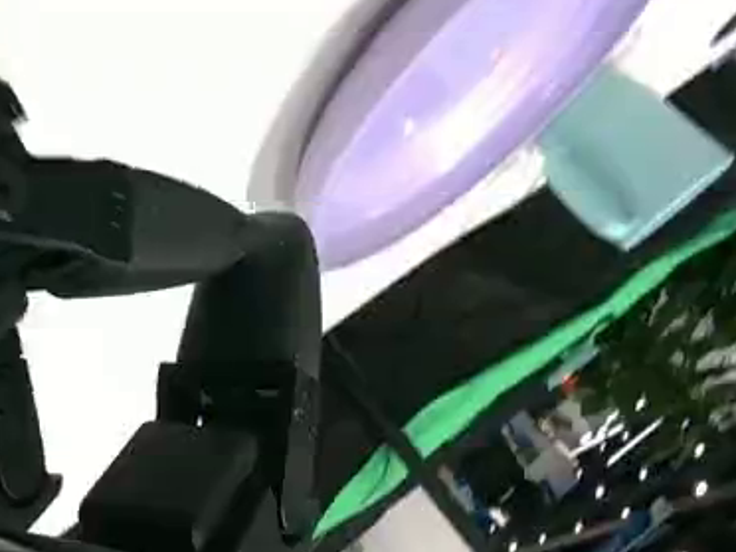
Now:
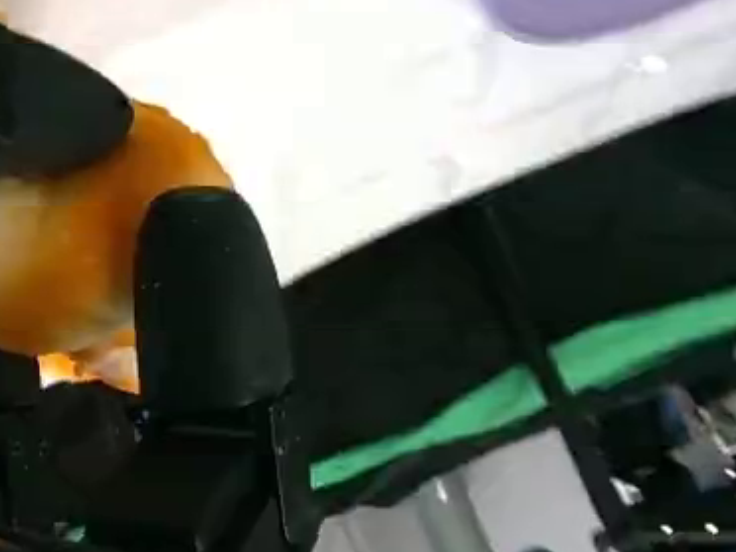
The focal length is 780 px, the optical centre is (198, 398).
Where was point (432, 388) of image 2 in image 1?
[315, 484]
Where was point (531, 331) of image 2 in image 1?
[386, 421]
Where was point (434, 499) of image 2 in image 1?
out of view
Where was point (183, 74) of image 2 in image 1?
[109, 342]
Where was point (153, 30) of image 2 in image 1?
[91, 326]
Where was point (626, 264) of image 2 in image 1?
[439, 345]
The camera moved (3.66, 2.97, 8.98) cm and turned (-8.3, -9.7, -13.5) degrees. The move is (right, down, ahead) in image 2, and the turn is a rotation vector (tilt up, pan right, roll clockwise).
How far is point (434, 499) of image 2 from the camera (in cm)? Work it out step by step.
Match in image 1: out of view, so can't triangulate
Estimated depth ≈ 164.4 cm
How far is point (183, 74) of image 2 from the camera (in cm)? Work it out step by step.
Match in image 1: (109, 342)
Lens distortion: small
Corrected for the turn = (109, 342) rotated by (8.3, 9.7, 13.5) degrees = (269, 223)
Shift in y = 223 - 74 = 149 px
Pixels from centre = 223 - 398 = -175 px
Depth = (focal length * move down - pixels from centre * move ahead) / shift = (780 * 2.97 - (-175) * 8.98) / 149 = (2316.6 - (-1571.5)) / 149 = 3888.1 / 149 = 26.1 cm
